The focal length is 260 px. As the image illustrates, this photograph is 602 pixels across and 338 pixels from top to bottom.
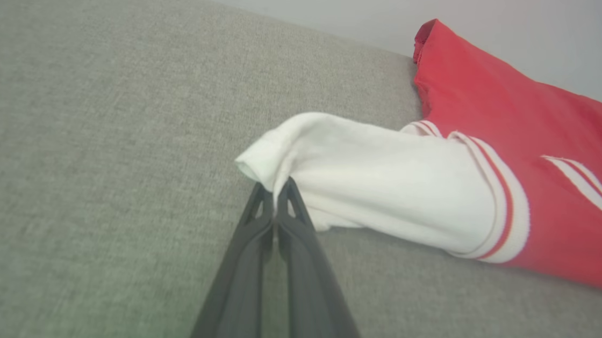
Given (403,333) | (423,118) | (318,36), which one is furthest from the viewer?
(318,36)

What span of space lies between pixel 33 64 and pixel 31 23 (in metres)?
0.052

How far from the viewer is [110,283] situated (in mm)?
91

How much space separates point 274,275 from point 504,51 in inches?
21.53

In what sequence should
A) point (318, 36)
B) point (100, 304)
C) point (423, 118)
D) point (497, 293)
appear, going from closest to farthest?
point (100, 304), point (497, 293), point (423, 118), point (318, 36)

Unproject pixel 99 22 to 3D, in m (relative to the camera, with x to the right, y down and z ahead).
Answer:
(-0.147, -0.107, 0.176)

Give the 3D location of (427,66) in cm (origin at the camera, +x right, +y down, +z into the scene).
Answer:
(11.6, -9.5, 24.6)

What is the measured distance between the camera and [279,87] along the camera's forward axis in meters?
0.182

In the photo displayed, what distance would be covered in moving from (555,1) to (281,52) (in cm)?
45.2

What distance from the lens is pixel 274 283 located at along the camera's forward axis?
105mm

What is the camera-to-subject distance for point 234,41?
0.204 meters

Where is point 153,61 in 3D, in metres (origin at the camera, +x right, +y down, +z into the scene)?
(-0.096, -0.070, 0.163)

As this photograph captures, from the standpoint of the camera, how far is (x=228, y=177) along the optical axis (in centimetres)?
12.8

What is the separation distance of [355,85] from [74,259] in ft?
0.662

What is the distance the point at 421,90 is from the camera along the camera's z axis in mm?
231

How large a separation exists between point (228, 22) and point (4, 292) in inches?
8.91

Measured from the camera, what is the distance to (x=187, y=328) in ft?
0.297

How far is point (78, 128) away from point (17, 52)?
0.271 ft

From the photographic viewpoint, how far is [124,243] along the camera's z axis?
0.325ft

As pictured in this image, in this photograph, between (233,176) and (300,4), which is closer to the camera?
(233,176)

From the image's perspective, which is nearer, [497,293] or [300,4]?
[497,293]

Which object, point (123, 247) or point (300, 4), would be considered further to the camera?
point (300, 4)

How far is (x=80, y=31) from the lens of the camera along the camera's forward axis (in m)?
0.164
